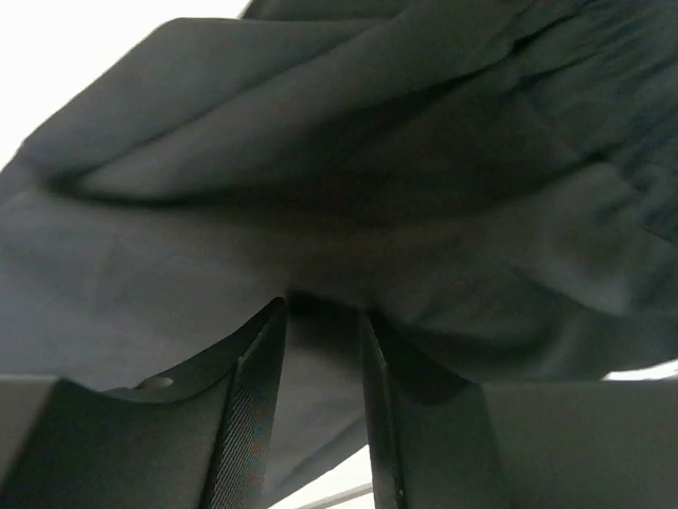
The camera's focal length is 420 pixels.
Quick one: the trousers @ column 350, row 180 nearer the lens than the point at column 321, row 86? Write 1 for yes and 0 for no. 0
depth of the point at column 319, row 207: Roughly 13.9 cm.
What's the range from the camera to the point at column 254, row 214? Roughly 13.9 cm.
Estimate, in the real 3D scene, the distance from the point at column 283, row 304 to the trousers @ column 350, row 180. Roughly 4.7 cm.
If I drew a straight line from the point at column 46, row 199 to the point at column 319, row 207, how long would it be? Roughly 9.2 cm.
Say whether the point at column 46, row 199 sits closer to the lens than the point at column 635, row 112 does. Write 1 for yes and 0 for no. 0
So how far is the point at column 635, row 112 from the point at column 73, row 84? Roughly 16.4 cm.
